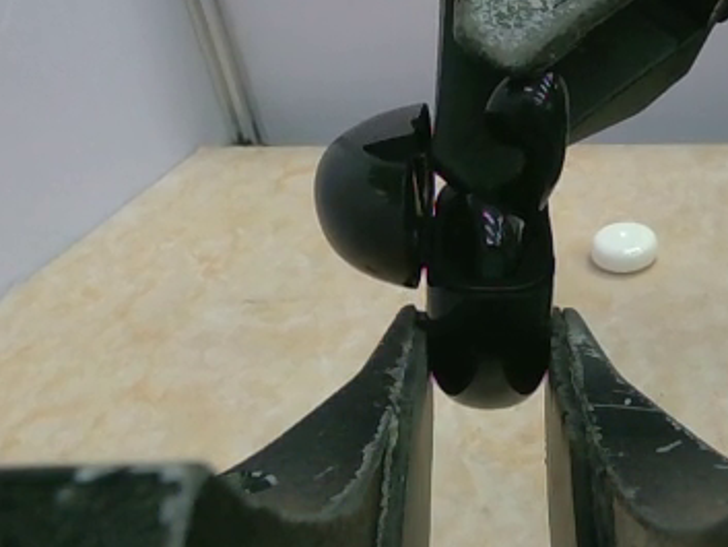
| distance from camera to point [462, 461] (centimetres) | 45.4 |
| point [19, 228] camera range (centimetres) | 76.2 |
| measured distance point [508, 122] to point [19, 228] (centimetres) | 71.8 |
